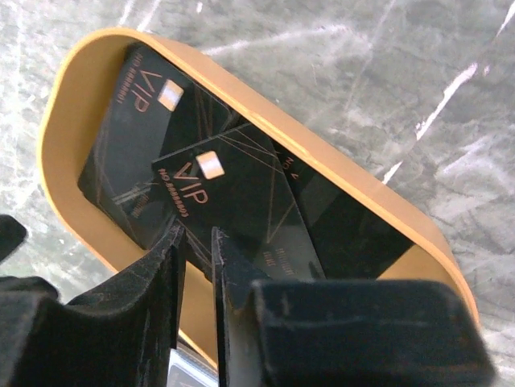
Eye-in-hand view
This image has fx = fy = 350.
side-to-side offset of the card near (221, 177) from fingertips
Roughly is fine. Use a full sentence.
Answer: To be in line with the card near (221, 177), the fingertips should slide 1 cm right.
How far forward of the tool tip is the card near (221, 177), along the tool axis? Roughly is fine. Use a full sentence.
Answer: Looking down the gripper's axis, the fingertips are behind the card near (221, 177) by 2 cm.
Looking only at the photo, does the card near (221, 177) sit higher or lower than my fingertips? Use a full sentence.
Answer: In the photo, the card near (221, 177) appears higher than the fingertips.
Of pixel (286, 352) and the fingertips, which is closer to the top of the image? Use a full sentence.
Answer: The fingertips are nearer the top of the image than pixel (286, 352).
